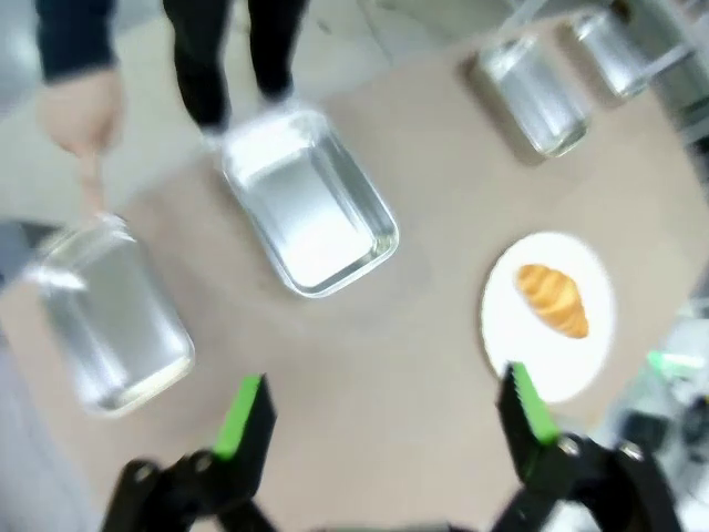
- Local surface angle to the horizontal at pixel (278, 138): 61 degrees
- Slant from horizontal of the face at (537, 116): 2 degrees
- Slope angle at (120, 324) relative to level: 2 degrees
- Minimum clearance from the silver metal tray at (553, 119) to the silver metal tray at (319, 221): 22 cm
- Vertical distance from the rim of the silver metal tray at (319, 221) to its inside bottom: 5 cm
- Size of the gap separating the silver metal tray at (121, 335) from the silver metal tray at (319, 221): 11 cm
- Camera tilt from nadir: 14 degrees
